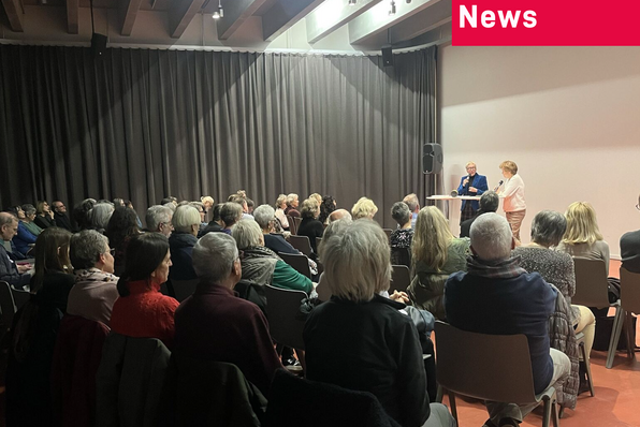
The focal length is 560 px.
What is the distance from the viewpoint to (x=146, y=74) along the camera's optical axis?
1008 cm

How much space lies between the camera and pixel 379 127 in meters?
11.6

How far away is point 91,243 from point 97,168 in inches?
300

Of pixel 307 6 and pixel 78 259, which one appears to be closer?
pixel 78 259

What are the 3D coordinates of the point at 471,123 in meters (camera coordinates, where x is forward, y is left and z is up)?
(10.58, -2.81, 1.66)

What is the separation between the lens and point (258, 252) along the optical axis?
3348 mm

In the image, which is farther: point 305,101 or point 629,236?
point 305,101

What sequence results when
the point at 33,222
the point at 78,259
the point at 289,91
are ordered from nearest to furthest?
the point at 78,259, the point at 33,222, the point at 289,91

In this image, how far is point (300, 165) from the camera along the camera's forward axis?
11236 mm

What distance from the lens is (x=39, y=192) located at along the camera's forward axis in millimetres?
9479

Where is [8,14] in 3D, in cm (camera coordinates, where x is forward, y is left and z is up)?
(813, 452, 289)

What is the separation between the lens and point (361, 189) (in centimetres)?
1159

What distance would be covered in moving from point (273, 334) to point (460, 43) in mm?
8623

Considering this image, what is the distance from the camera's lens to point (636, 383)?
11.7 feet

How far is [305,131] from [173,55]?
9.36ft

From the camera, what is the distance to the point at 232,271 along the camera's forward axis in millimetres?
2305

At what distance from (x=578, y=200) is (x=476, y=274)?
22.2 feet

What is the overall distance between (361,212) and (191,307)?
289cm

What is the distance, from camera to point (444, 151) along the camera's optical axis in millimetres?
11587

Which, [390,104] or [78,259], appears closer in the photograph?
[78,259]

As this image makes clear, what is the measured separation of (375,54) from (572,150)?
461cm

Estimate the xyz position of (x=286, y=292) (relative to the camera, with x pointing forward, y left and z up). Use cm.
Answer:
(308, 19, -43)

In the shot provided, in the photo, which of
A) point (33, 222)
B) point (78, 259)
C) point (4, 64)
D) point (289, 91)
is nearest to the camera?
point (78, 259)
